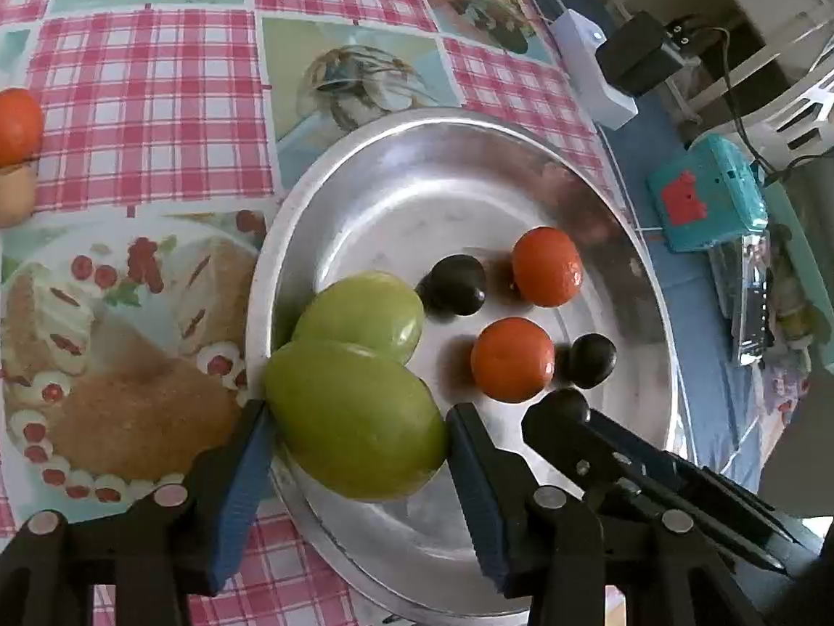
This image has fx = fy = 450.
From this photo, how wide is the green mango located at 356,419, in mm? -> 37 mm.
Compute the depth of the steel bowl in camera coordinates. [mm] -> 210 mm.
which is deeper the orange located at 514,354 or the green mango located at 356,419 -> The orange.
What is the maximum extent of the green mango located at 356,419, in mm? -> 52 mm.
